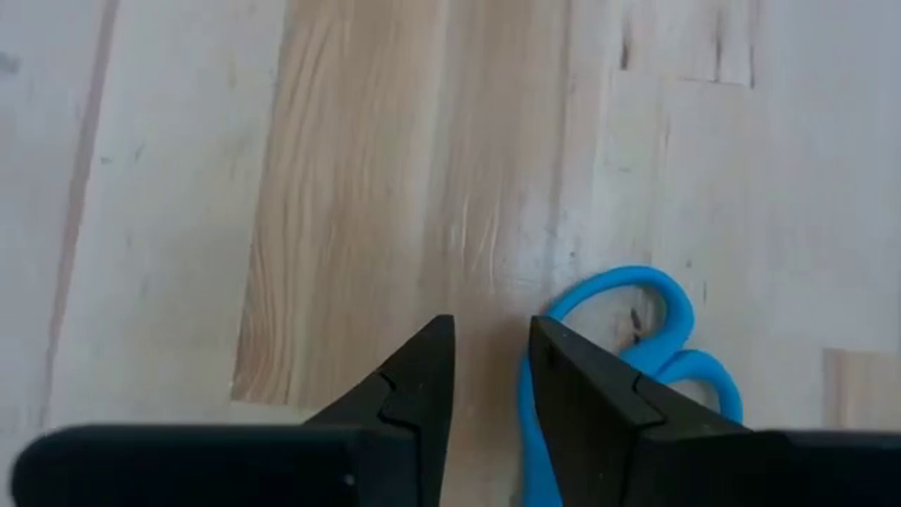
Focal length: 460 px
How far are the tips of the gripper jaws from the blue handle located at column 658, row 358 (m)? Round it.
0.04 m
